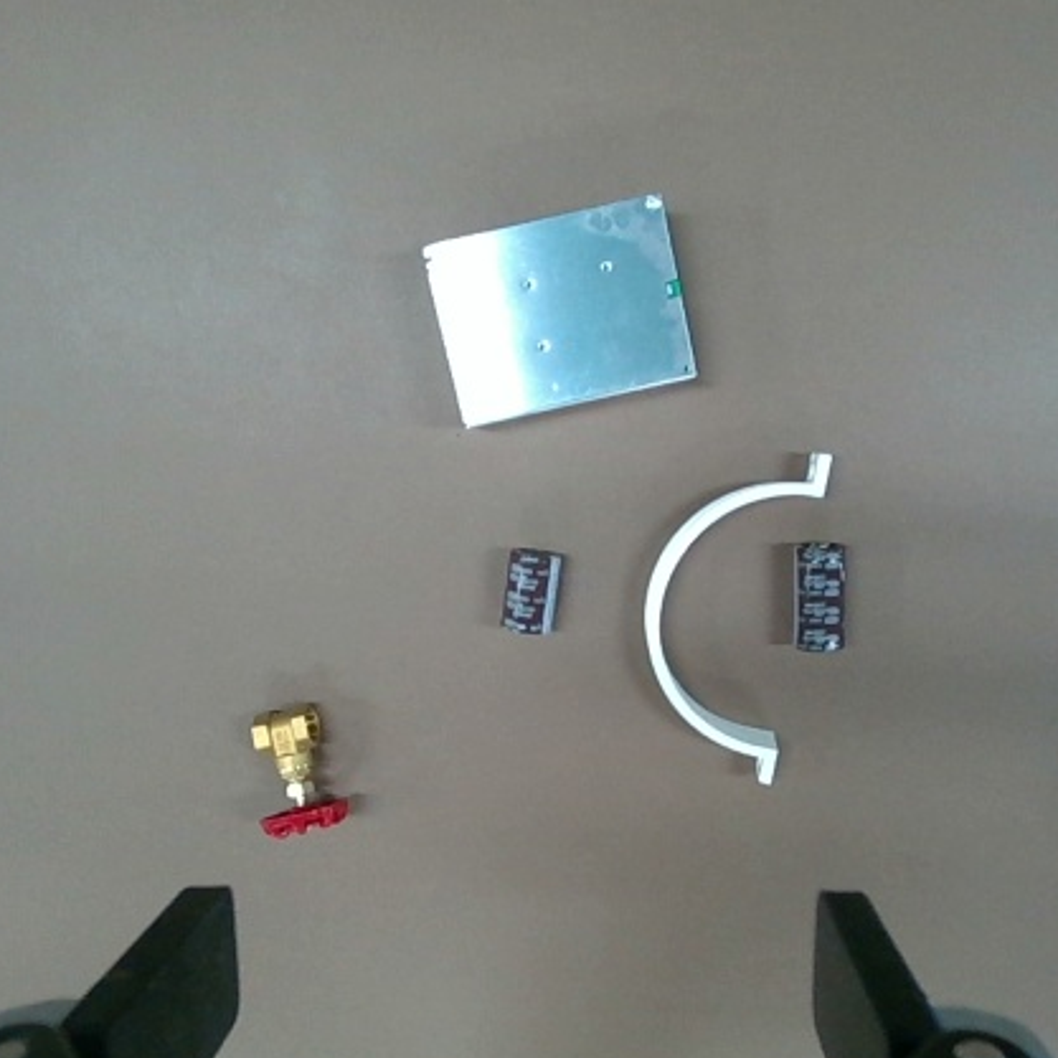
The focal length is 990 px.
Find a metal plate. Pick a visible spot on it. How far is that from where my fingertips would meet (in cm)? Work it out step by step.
Where the fingertips would meet: at (524, 946), depth ≈ 16.4 cm
Metal plate: at (559, 308), depth ≈ 52.7 cm
Ahead = object depth - fingertip depth = 52.7 - 16.4 = 36.3 cm
Right of the fingertips ≈ -0.4 cm
Down from the fingertips ≈ -20.5 cm
Distance = √(ahead² + right² + down²) = √(36.3² + (-0.4)² + (-20.5)²) = 41.7 cm
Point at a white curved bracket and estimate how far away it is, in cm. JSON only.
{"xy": [757, 742], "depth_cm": 59.1}
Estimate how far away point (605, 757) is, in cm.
61.3
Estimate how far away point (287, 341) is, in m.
0.566
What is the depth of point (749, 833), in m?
0.623
